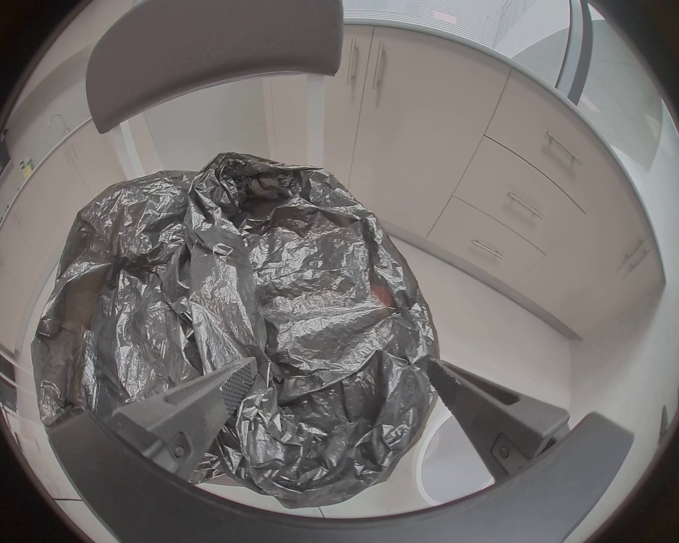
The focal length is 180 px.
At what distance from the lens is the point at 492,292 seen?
74.7 centimetres

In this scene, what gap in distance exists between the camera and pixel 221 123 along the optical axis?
1.493ft

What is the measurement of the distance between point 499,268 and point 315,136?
0.831 m

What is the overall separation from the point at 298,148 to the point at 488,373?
3.918 ft

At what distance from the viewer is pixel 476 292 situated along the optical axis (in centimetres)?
73.5

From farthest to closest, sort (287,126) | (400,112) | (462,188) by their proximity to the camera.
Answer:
(287,126) > (462,188) > (400,112)

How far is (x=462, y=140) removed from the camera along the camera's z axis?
1.298 feet

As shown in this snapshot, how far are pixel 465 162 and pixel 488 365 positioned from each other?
740 mm

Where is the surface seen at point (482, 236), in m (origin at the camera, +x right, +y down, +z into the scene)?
(0.540, -0.135, 0.577)

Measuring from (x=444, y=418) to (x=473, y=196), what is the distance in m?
0.633

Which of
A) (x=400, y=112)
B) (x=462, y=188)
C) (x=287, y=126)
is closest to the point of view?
(x=400, y=112)

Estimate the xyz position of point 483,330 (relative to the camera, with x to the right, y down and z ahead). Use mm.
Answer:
(613, 247, 633)

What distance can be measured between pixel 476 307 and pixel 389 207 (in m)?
0.582

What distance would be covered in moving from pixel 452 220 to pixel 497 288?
496 millimetres

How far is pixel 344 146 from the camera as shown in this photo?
58.9 centimetres

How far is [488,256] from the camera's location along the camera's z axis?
61.9 centimetres

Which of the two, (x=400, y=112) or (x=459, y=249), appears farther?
(x=459, y=249)

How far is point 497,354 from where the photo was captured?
22.57 inches

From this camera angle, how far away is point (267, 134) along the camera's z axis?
669mm

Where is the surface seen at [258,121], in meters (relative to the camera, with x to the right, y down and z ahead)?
(-0.335, -0.623, 0.584)

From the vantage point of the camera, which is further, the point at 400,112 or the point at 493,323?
the point at 493,323

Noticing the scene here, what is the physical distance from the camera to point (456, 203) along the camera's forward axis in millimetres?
551

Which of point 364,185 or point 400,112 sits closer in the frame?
point 400,112
